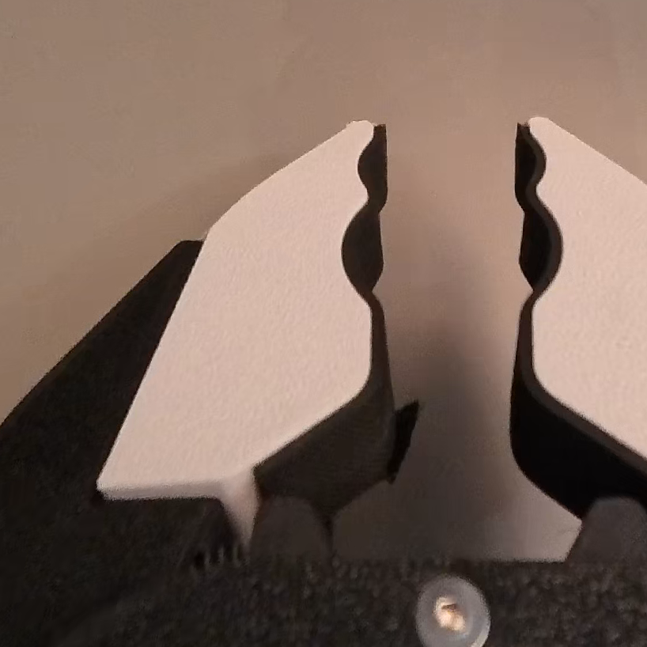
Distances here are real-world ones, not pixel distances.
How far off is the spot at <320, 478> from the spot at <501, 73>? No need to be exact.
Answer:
Around 15 cm
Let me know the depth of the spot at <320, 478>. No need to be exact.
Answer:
Around 8 cm
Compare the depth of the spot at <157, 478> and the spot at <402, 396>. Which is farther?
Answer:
The spot at <402, 396>
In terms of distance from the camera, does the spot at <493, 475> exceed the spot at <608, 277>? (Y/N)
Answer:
Y
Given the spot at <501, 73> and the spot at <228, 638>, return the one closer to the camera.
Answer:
The spot at <228, 638>
